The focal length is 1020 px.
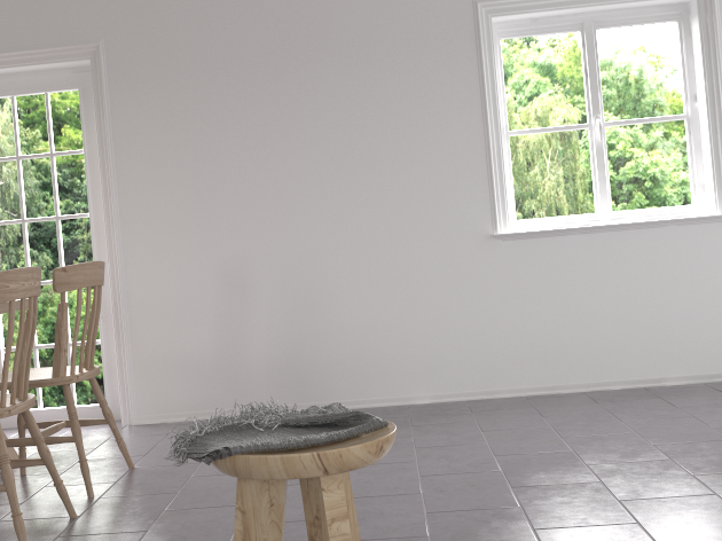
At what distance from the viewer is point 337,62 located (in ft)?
17.6

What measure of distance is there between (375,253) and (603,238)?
119 centimetres

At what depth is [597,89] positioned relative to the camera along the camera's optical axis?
218 inches

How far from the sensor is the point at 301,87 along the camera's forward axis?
5.39 metres

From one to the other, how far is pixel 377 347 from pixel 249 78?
1.59 meters

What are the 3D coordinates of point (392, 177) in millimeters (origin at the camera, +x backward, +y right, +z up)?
(-5393, 165, 495)

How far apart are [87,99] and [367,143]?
5.28 feet

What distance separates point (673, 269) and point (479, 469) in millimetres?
2066

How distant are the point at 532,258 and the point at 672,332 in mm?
810

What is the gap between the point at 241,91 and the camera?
17.7 feet

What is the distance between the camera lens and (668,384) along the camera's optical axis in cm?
539

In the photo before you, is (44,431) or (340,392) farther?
(340,392)

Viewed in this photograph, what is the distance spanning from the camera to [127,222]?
214 inches

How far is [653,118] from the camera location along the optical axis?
5549 mm

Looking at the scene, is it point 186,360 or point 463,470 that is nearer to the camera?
point 463,470

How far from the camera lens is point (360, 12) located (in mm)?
5367

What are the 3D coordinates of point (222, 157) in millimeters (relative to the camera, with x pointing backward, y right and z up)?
(-5408, -742, 606)

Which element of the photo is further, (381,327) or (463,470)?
(381,327)

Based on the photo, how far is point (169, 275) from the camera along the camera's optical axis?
543cm

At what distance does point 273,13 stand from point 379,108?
2.51ft

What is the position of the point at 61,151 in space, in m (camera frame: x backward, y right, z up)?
(-5.62, -1.69, 0.67)
